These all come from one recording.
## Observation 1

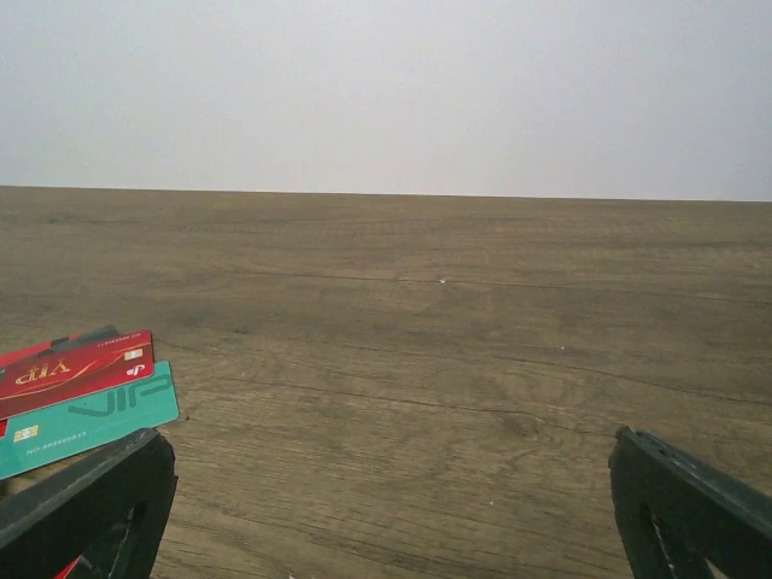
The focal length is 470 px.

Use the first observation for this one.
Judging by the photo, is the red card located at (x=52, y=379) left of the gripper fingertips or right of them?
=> left
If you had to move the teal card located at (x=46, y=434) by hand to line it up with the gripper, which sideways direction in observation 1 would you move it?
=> right
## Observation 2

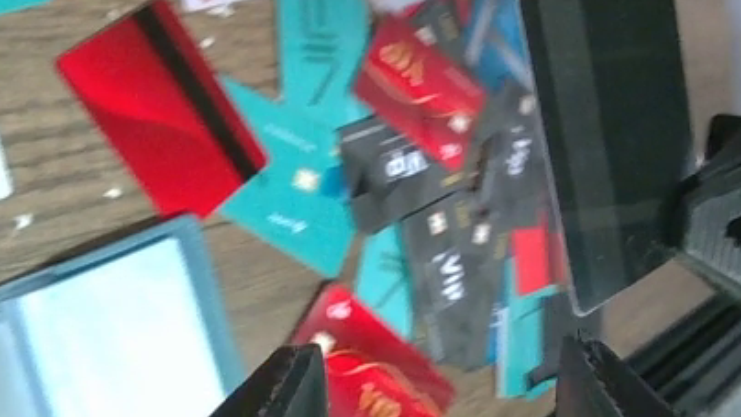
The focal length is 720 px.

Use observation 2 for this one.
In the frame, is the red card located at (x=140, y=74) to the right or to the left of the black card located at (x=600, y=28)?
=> left
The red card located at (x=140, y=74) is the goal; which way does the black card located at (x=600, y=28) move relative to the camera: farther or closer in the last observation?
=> farther
